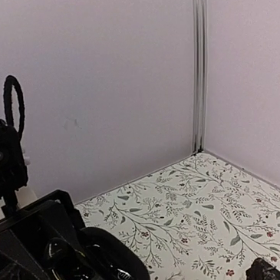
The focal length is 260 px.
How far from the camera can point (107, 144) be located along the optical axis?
744 millimetres

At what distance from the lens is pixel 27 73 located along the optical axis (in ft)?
1.809

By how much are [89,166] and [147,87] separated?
0.929 ft

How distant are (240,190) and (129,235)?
33.6 cm

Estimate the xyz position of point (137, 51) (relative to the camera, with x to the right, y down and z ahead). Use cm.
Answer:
(-0.6, -24.5, 70.0)

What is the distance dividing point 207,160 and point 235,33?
0.410 meters

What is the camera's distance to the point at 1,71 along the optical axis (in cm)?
51.2

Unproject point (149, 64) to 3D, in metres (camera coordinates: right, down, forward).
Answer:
(0.027, -0.219, 0.734)

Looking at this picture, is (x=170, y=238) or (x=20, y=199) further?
(x=170, y=238)

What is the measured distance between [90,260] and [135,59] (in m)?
0.639

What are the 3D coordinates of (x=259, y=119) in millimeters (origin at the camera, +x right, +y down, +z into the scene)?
(346, -61, 707)

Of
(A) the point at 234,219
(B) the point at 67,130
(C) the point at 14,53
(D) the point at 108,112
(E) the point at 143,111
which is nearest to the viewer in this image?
(C) the point at 14,53

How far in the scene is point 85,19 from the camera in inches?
22.99

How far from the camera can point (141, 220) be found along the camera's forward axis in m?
0.607

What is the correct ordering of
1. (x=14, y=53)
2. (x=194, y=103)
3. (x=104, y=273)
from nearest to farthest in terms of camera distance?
1. (x=104, y=273)
2. (x=14, y=53)
3. (x=194, y=103)

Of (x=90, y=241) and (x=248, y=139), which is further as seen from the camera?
(x=248, y=139)

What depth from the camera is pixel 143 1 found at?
2.140ft

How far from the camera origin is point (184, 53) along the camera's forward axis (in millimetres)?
796

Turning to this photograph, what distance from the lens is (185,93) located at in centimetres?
85.3

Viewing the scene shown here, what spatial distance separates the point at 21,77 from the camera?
0.546 meters

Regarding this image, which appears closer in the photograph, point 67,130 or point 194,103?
point 67,130

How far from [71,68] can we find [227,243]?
0.544m

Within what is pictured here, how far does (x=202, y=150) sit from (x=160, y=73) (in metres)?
0.352
